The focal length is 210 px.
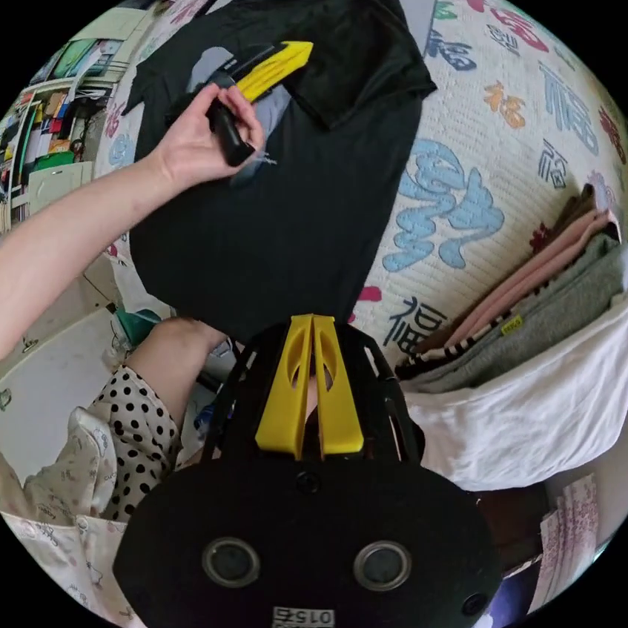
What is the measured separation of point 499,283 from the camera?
9.65 inches

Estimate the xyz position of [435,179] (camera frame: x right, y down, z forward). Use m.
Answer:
(0.162, -0.183, 0.221)

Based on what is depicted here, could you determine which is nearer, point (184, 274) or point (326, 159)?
point (326, 159)

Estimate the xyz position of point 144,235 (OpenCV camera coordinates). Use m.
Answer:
(-0.411, -0.197, 0.391)

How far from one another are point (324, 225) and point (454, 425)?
33.8 centimetres

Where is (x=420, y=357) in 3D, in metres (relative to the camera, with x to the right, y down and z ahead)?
(0.180, 0.070, 0.321)

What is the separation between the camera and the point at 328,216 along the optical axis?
10.86 inches

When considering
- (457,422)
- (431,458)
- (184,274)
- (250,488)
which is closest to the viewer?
(250,488)

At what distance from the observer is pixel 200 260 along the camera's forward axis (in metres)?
0.365

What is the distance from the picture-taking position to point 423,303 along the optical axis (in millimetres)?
308

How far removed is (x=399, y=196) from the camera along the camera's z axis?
0.248 metres

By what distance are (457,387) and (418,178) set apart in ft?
0.944

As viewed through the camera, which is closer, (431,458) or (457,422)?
(457,422)

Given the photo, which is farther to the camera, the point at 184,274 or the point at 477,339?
the point at 184,274

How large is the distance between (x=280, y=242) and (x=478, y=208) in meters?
0.296

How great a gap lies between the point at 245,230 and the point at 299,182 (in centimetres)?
11.8

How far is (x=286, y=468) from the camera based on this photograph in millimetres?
46

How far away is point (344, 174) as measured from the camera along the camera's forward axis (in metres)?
0.246

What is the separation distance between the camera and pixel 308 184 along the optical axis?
0.263m

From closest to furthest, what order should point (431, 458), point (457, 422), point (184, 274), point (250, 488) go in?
1. point (250, 488)
2. point (457, 422)
3. point (431, 458)
4. point (184, 274)

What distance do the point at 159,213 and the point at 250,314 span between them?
1.016 ft

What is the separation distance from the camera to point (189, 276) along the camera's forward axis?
39.0 cm

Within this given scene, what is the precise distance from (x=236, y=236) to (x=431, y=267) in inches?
12.24
